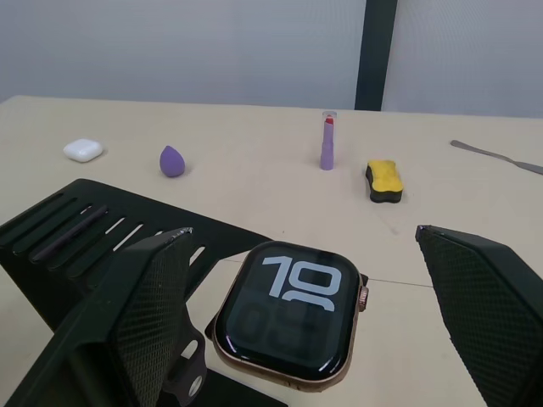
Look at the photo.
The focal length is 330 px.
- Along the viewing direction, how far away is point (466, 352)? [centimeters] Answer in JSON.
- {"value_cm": 7.9}
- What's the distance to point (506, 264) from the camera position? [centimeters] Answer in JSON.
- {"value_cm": 6.9}
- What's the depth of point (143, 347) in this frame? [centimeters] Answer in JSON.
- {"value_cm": 6.7}
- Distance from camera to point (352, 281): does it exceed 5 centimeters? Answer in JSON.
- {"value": true}
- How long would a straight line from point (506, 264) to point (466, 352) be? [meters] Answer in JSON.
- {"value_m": 0.025}
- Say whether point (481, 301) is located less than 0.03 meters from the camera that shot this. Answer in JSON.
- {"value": false}
